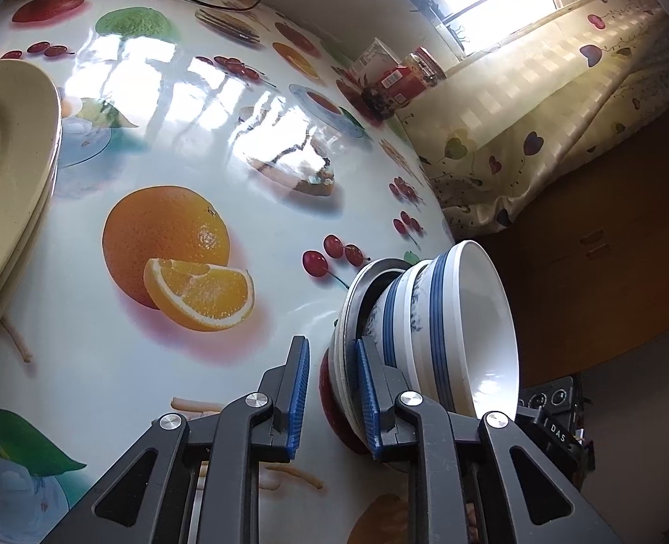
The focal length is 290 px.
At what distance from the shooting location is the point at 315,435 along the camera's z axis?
13.1 centimetres

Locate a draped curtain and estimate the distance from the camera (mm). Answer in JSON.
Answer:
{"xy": [540, 101], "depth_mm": 411}

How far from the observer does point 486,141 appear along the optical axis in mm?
508

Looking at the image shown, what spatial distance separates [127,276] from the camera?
9.5 cm

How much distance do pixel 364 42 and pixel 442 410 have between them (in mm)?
665

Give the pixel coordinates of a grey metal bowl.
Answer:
(355,286)

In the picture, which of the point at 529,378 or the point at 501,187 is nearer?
the point at 501,187

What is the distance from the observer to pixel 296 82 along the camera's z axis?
0.865 ft

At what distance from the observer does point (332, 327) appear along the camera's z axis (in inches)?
6.69

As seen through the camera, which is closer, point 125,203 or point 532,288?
point 125,203

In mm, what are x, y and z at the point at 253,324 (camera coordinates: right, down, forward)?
(-39, 26, 133)

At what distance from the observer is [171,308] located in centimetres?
10.6

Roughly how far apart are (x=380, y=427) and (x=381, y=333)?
1.87 inches

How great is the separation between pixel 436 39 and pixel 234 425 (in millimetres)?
754

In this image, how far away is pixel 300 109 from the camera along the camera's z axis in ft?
0.801

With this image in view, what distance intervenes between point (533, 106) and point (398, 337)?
64.6 cm

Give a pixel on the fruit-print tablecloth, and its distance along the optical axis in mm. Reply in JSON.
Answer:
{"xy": [170, 332], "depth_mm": 102}

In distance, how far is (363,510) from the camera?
0.127m

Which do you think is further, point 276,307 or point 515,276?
point 515,276

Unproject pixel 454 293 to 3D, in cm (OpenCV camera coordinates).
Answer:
(4.4, 0.8, 9.9)

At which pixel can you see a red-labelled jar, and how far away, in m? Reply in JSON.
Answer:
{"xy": [406, 80], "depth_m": 0.345}
